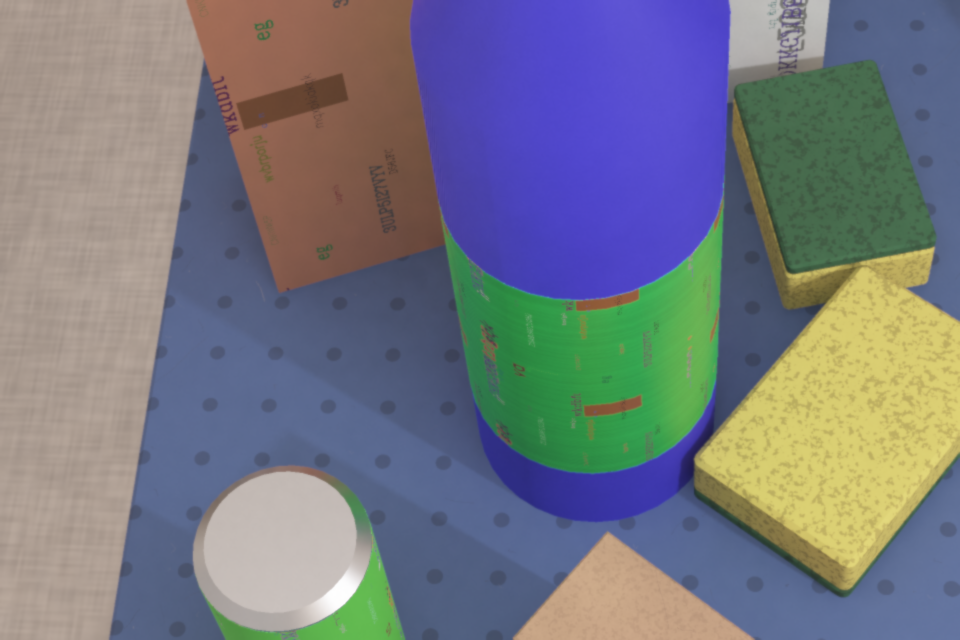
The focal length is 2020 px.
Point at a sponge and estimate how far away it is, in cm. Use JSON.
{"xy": [842, 433], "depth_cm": 70.9}
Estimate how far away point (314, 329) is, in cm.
78.2
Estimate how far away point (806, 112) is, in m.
0.776
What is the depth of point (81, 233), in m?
1.848
